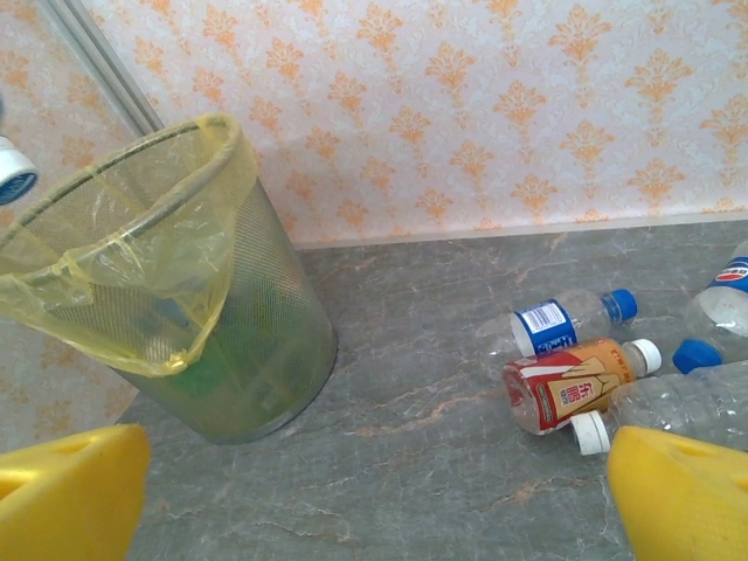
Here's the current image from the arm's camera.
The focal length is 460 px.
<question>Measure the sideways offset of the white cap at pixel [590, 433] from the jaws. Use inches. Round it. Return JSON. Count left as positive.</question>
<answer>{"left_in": -6}</answer>
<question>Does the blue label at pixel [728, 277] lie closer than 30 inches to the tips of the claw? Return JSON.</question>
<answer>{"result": true}</answer>
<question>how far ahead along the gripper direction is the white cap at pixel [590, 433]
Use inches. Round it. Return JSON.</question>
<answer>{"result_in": 7}</answer>
